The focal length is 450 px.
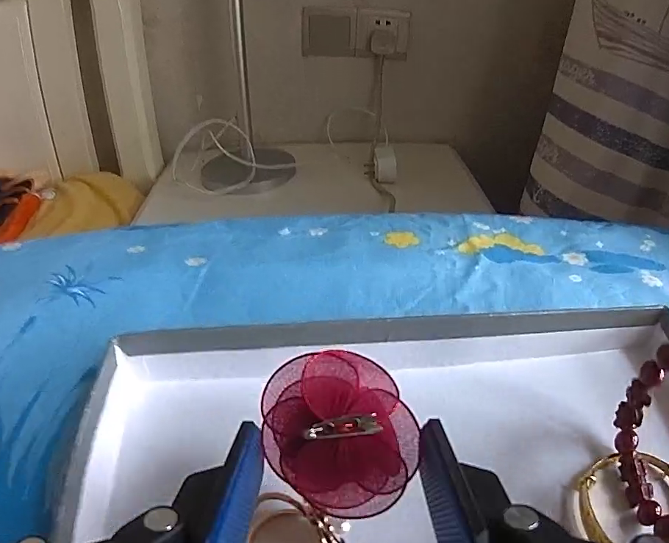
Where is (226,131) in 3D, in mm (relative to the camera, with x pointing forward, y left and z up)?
(710, 176, 234)

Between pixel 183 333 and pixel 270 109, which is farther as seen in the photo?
pixel 270 109

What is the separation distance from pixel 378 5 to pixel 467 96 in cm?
23.0

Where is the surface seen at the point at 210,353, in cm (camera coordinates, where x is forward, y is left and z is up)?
(19.7, 5.6, -3.6)

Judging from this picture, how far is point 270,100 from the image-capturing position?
0.75m

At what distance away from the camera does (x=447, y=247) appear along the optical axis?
0.29 metres

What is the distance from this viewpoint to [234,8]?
573 mm

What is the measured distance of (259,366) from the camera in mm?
201

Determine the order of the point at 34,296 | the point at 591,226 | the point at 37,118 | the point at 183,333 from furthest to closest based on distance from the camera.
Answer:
the point at 37,118 → the point at 591,226 → the point at 34,296 → the point at 183,333

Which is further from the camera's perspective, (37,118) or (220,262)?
(37,118)

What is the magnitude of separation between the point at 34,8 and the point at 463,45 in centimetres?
73.9

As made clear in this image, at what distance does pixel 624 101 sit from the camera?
0.44 m

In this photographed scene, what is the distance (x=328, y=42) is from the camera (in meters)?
0.69

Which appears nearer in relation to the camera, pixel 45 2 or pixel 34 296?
pixel 34 296

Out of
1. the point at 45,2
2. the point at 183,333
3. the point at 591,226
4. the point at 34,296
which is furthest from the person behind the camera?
the point at 45,2

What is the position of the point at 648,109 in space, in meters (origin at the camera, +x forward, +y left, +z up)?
(0.429, -0.376, 0.209)

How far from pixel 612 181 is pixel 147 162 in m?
0.72

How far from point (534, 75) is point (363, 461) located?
0.83 meters

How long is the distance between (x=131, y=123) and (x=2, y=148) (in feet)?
1.00

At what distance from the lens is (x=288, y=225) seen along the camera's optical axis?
0.30m

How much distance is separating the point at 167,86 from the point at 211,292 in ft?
2.02

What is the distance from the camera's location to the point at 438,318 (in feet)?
0.66

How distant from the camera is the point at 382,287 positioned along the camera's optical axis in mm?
257
